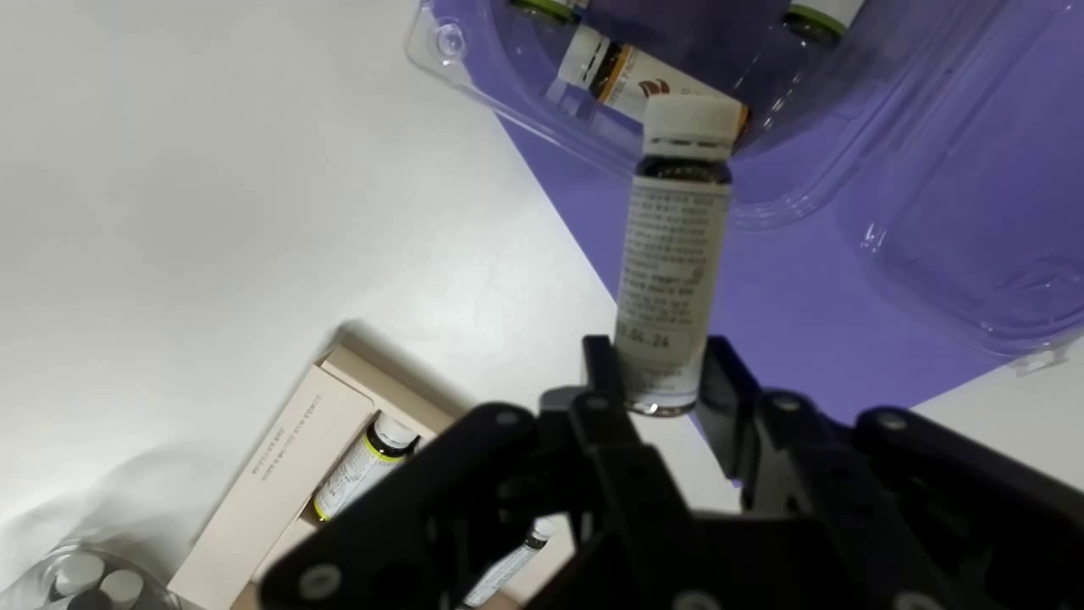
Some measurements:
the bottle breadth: 23 millimeters
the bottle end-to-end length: 78 millimeters
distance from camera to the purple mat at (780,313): 301 millimeters
